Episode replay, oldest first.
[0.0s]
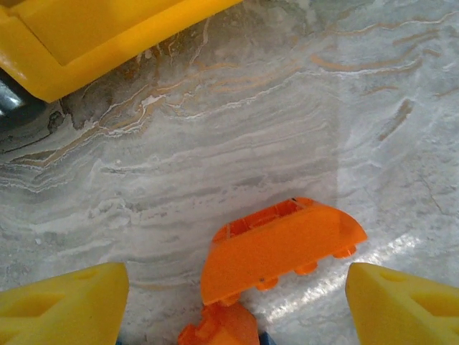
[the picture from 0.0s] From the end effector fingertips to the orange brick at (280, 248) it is 1.9 centimeters.
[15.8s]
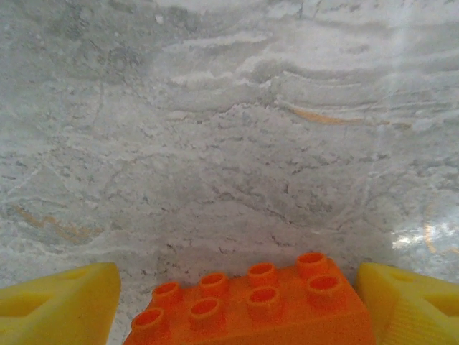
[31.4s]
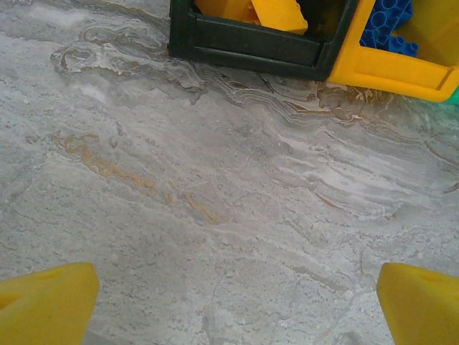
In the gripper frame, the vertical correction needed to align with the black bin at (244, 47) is 6.7 centimeters up.
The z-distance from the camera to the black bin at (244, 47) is 18.9 centimeters.
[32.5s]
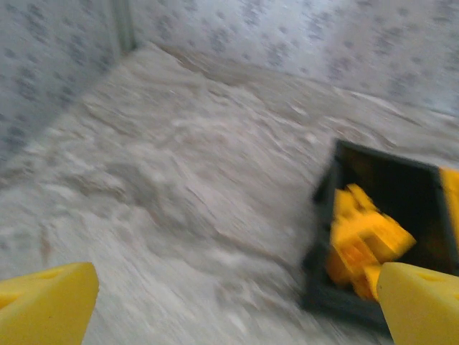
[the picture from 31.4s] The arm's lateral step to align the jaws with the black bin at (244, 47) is 0.5 centimeters to the right.
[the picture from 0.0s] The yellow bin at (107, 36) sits 9.2 centimeters from the gripper's fingertips.
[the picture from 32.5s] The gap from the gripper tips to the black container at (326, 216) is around 19.3 centimeters.
